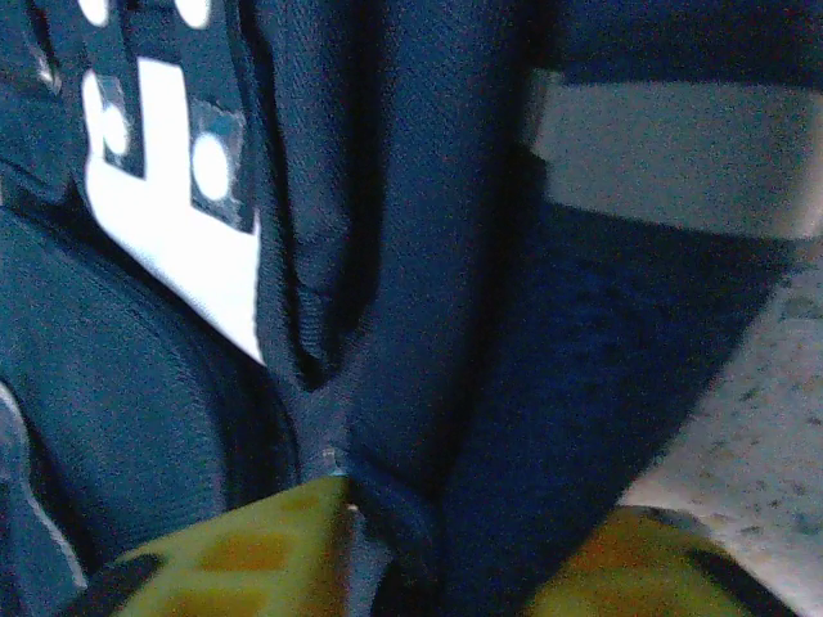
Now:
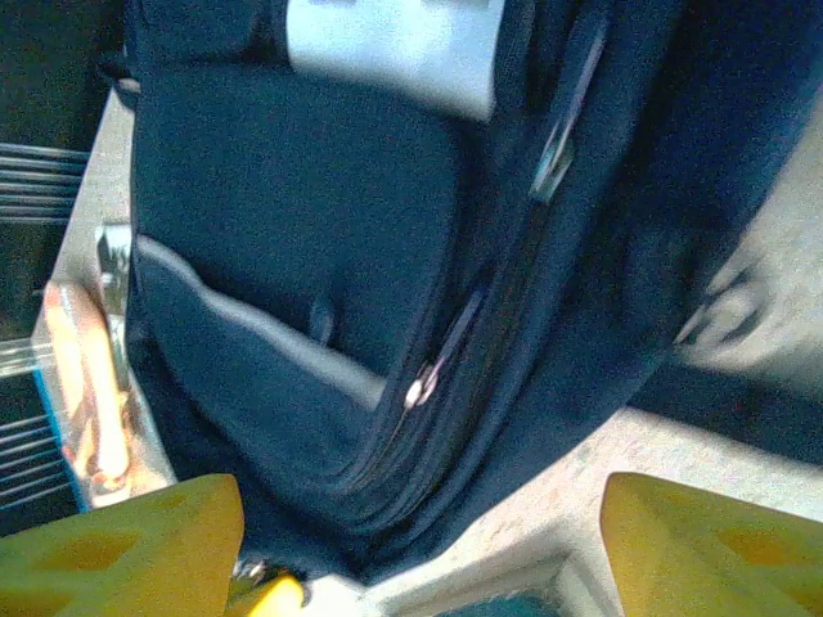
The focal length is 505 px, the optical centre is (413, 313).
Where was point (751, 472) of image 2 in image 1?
out of view
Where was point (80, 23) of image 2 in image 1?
out of view
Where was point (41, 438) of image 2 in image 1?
out of view
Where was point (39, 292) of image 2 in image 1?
out of view
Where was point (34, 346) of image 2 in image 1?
out of view
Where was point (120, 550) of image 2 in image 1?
on the gripper
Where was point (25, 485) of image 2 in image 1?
out of view
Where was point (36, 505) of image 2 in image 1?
out of view
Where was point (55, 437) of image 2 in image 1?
out of view
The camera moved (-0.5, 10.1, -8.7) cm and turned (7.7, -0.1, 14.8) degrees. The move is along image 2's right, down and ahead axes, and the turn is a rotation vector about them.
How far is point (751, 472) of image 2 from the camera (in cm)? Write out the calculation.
Match in image 1: out of view, so can't triangulate
Depth ≈ 16.2 cm
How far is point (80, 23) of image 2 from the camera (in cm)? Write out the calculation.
Match in image 1: out of view, so can't triangulate
Depth ≈ 39.5 cm
